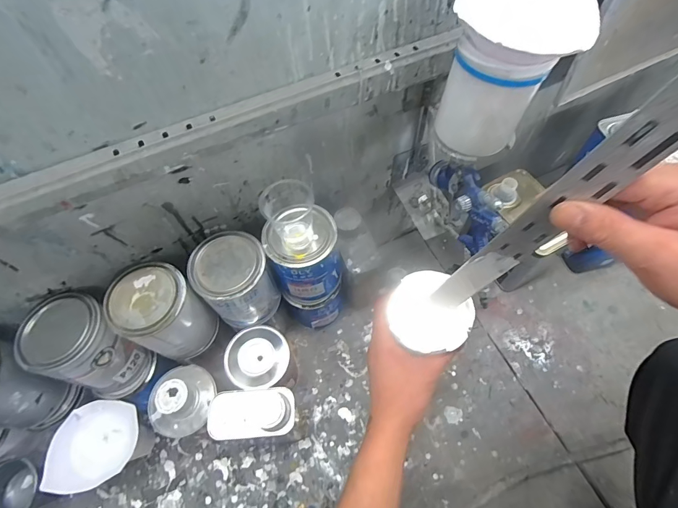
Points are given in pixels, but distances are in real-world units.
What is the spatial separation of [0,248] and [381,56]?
18.97 inches

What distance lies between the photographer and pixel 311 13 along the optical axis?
0.358 m

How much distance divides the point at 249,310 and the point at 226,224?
138 mm

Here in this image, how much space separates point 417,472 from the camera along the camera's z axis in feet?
2.018

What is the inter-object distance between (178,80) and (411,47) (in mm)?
261

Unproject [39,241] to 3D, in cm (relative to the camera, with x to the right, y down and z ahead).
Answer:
(-35.2, -1.4, 43.6)

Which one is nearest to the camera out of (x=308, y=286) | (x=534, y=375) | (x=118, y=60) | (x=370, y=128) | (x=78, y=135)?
(x=118, y=60)

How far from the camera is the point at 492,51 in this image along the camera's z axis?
33.0 centimetres

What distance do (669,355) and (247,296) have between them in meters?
0.528

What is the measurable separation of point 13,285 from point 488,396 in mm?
746

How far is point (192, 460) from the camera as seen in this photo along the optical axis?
25.20 inches

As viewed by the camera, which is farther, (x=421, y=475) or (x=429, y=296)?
(x=421, y=475)

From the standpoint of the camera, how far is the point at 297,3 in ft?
1.132

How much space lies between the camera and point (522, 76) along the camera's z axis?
334 mm

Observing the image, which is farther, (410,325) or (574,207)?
(410,325)

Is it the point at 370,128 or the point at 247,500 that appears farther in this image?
the point at 247,500

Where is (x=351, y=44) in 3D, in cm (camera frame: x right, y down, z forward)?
(1.3, -22.7, 40.2)

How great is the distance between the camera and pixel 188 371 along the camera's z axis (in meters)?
0.568

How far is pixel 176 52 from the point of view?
33.5 cm

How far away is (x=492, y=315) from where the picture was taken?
29.54 inches

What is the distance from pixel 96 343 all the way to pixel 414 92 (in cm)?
53.7

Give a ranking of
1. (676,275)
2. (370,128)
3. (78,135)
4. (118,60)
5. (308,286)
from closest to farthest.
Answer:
(676,275) → (118,60) → (78,135) → (370,128) → (308,286)

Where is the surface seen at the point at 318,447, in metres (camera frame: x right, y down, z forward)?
(-0.035, 0.336, 0.642)
